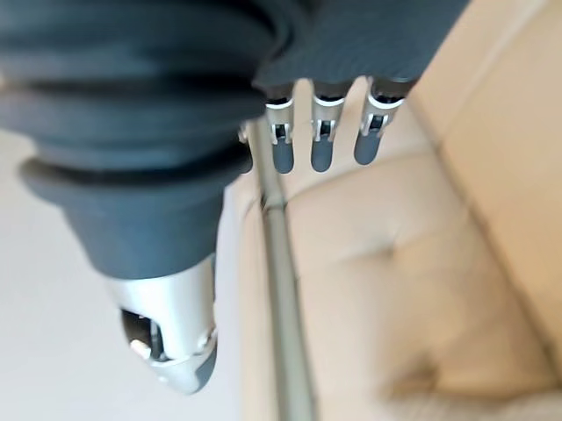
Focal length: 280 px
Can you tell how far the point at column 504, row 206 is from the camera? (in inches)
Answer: Depth: 17.8in.
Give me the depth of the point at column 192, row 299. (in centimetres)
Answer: Estimated at 6.7cm.
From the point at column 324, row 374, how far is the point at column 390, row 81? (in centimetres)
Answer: Just about 50.8cm.
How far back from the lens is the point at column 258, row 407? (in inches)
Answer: Maybe 19.3in.
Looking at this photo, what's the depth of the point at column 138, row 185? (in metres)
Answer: Approximately 0.048m.
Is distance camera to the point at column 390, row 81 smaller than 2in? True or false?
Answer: False
